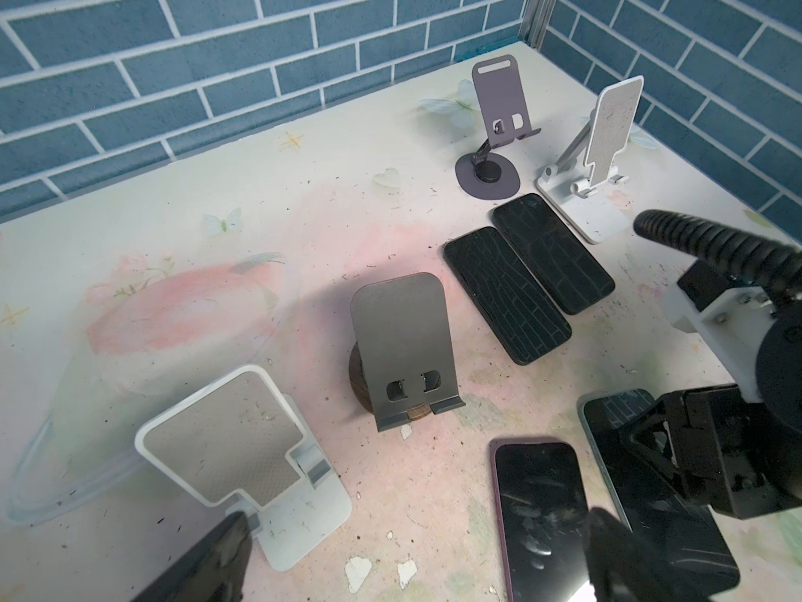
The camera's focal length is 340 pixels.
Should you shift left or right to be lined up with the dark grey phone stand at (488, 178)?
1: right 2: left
1

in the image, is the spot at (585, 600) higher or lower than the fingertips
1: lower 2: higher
1

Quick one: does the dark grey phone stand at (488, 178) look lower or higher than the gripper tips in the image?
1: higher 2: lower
1

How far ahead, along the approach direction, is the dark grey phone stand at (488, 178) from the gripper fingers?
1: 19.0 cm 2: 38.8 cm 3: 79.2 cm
2

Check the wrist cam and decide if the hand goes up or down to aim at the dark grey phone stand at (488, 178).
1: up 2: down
1

